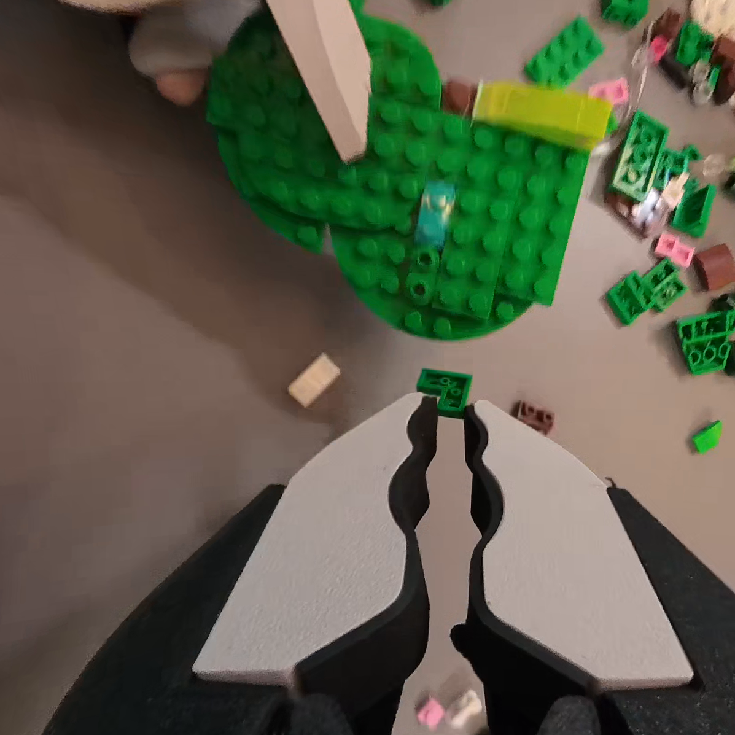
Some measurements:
<question>Which is closer to the camera if you compare the point at column 298, row 26 and the point at column 578, row 503?</question>
<answer>point at column 578, row 503</answer>
<question>If I'm looking through this camera, how far away is the point at column 571, row 298? Report lengths in metres. Digits only.</question>
<answer>0.19</answer>
<question>the depth at the point at column 284, row 733? Report lengths in metres. Digits only.</question>
<answer>0.06</answer>
<question>Can you measure the point at column 323, row 176 to the point at column 284, row 733? Report lengths in metres. Digits only.</question>
<answer>0.12</answer>
<question>What's the camera depth reading for the point at column 323, row 176? Report lengths in metres. Digits only.</question>
<answer>0.14</answer>
<question>Guess how far the point at column 709, row 295 is from the lens. Report lengths in metres. Digits only.</question>
<answer>0.20</answer>
